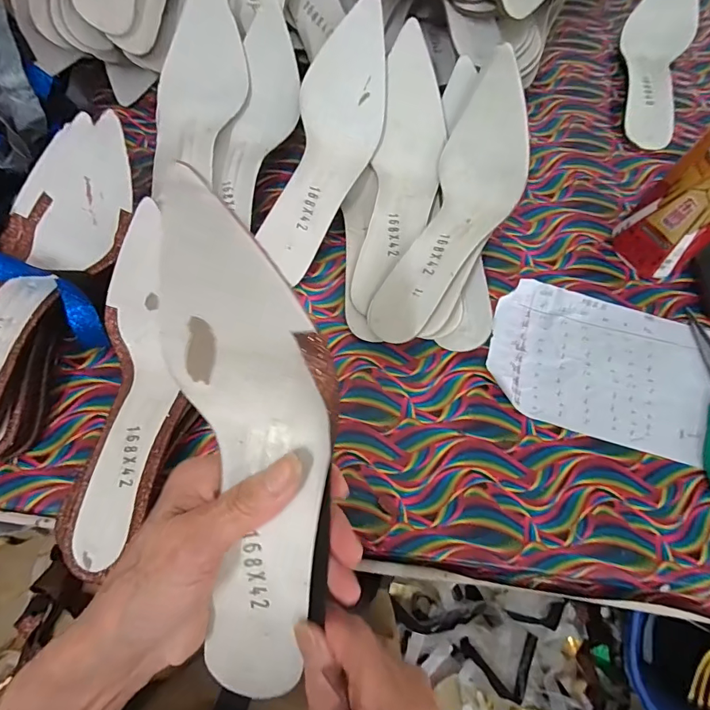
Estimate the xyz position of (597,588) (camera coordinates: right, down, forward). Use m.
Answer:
(0.212, 0.204, 0.383)

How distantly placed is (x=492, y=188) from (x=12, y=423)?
1.412 ft

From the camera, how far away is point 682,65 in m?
0.539

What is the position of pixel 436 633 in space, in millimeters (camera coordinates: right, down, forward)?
(164, 555, 875)

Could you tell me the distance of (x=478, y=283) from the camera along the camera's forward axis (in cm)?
38.3

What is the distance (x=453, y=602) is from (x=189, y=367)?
90.0 centimetres

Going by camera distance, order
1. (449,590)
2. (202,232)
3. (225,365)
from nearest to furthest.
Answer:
1. (202,232)
2. (225,365)
3. (449,590)

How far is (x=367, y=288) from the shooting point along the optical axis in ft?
1.258

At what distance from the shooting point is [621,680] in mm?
877

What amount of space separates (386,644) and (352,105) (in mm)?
577

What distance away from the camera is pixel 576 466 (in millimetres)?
352

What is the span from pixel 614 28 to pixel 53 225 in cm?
68.8

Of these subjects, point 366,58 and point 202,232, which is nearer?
point 202,232

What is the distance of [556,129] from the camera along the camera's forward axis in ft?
1.608

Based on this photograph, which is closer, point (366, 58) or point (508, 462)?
point (508, 462)

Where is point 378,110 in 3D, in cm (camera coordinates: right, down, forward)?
(2.2, -23.0, 41.2)

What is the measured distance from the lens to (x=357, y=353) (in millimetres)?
382

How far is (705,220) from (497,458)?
250 mm

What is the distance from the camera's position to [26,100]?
0.395m

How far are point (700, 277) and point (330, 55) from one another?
0.406m

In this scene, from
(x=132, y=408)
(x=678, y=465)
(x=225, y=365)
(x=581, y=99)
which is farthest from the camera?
(x=581, y=99)

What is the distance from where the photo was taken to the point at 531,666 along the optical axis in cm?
89.0

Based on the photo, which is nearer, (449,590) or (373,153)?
(373,153)
